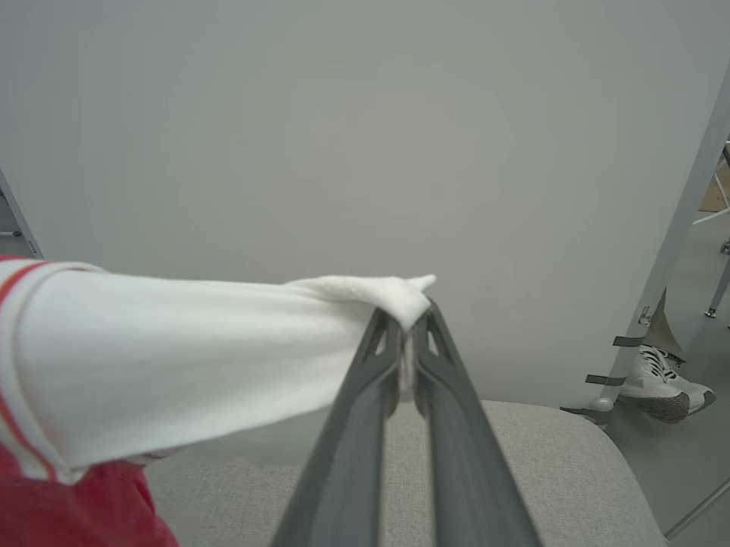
(1) Depth to point (449, 118), please.
(A) 17.2 centimeters
(B) 28.9 centimeters
(C) 48.4 centimeters
(D) 81.2 centimeters
Solution: (C) 48.4 centimeters
(2) What's the difference between how far point (646, 429) is and how far point (506, 327) is from the camera?
(A) 6.2 centimeters
(B) 33.1 centimeters
(C) 19.0 centimeters
(D) 10.9 centimeters
Solution: (B) 33.1 centimeters
(3) Looking at this photo, what's the depth of point (681, 301)?
(A) 15.7 centimeters
(B) 147.1 centimeters
(C) 33.1 centimeters
(D) 69.8 centimeters
Solution: (B) 147.1 centimeters
(4) How much further away from here is point (318, 107) than point (623, 47)?
(A) 7.8 centimeters
(B) 12.8 centimeters
Solution: (B) 12.8 centimeters
